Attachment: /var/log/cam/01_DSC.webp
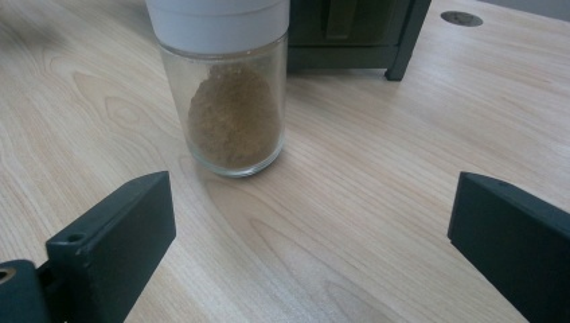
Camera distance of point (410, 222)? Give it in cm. about 16.3 cm
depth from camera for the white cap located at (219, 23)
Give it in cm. about 11.3 cm
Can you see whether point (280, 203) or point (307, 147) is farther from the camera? point (307, 147)
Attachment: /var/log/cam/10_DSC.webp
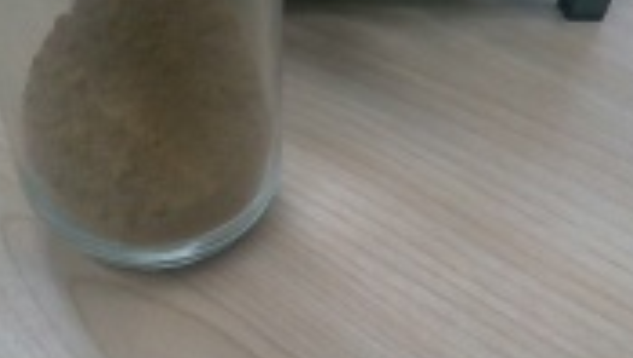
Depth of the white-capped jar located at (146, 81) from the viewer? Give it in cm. about 14.9 cm
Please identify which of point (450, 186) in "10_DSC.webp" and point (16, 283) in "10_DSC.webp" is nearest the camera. point (16, 283) in "10_DSC.webp"
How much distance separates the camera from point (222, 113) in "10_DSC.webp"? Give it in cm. about 16.2 cm
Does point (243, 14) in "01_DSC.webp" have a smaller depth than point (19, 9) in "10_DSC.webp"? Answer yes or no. yes
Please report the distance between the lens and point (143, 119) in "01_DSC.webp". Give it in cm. about 22.5 cm
